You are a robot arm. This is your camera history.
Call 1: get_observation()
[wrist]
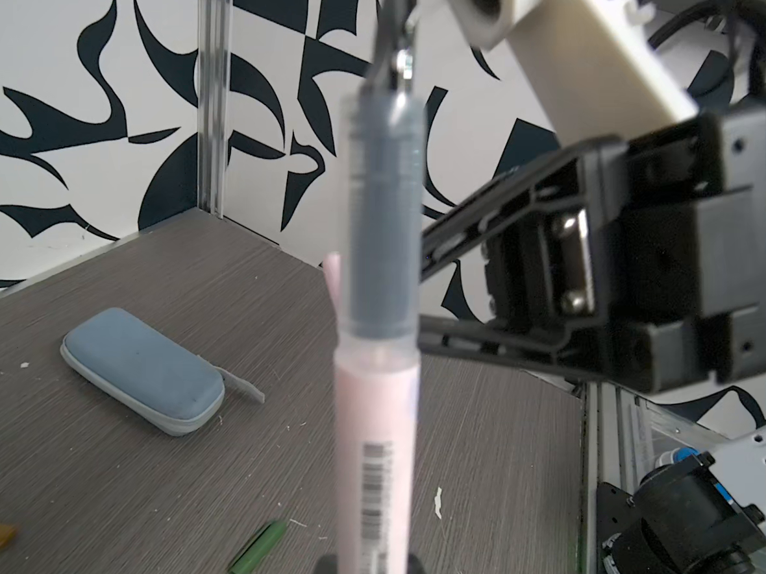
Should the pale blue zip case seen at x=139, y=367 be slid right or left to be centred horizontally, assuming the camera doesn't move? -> Right
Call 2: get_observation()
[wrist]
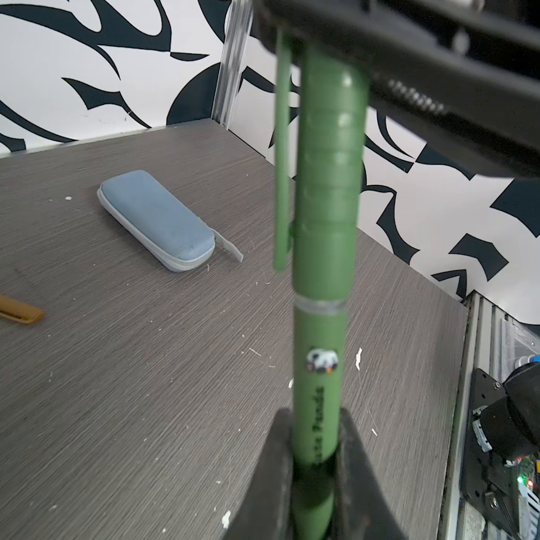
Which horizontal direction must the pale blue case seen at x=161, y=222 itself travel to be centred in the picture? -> Right
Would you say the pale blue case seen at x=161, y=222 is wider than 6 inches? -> No
